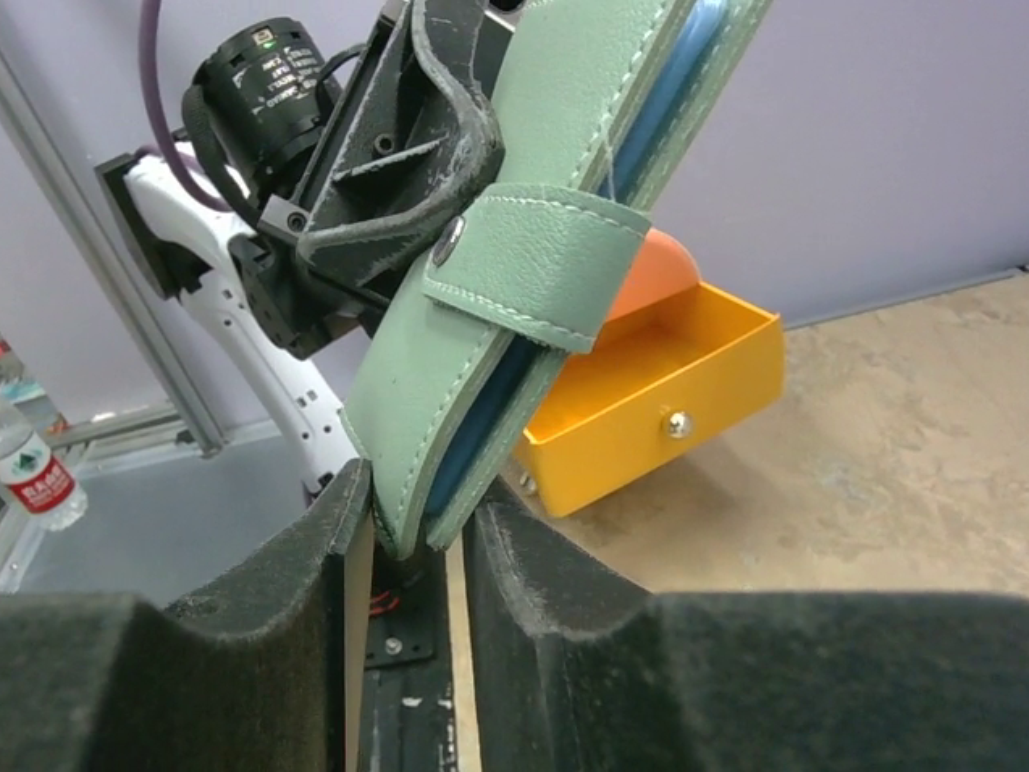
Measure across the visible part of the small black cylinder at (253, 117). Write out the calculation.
Actual span ≈ 4.7 cm
Endpoints: (218, 136), (317, 84)
Span in the image = √((317 − 218)² + (136 − 84)²) = 112 px
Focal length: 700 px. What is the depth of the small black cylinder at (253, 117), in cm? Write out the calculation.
Depth = focal length × actual span ÷ span in the image = 700 × 4.7 ÷ 112 = 29.4 cm
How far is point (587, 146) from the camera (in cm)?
10.1
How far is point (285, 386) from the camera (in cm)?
55.7
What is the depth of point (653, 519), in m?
0.639
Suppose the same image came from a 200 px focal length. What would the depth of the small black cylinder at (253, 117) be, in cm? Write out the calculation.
Depth = focal length × actual span ÷ span in the image = 200 × 4.7 ÷ 112 = 8.4 cm
